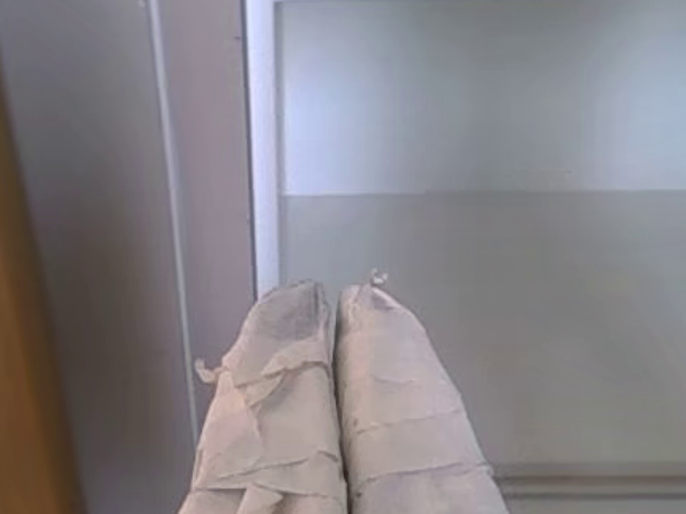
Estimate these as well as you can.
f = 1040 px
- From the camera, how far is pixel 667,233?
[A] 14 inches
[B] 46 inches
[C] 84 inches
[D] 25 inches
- B
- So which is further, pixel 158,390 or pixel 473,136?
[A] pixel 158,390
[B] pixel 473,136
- B
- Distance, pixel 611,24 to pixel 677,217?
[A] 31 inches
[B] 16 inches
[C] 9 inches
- C
